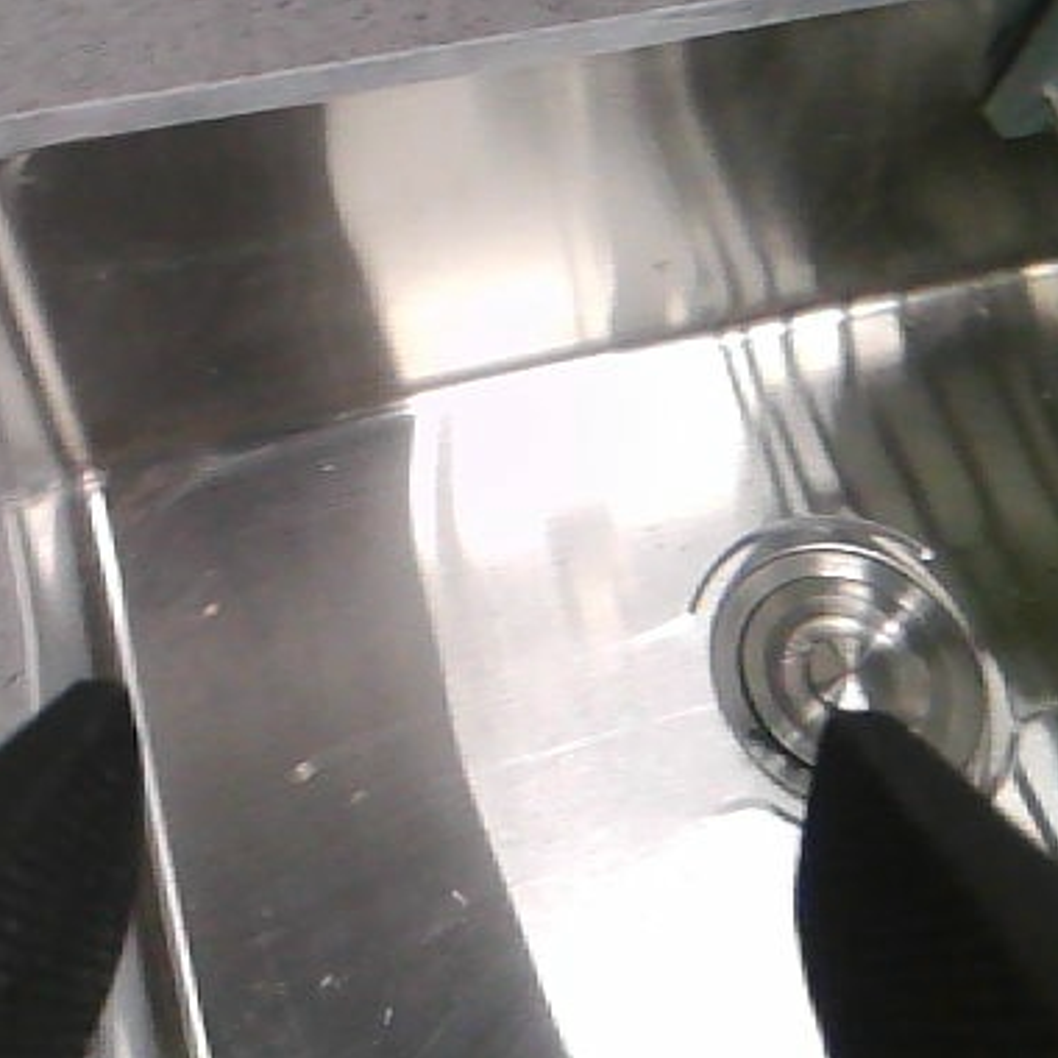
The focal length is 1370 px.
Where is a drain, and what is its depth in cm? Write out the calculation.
Location: (833, 619)
Edges: (710, 659), (982, 651)
Span in pixels = sqrt((982 - 710)^2 + (659 - 651)^2) = 272 px
True span: about 11.0 cm
Distance from the camera = focal length * true span / span in pixels = 1370 * 11.0 / 272 = 55.4 cm
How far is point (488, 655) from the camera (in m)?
0.525
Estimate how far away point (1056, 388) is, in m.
0.605
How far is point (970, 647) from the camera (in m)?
0.548
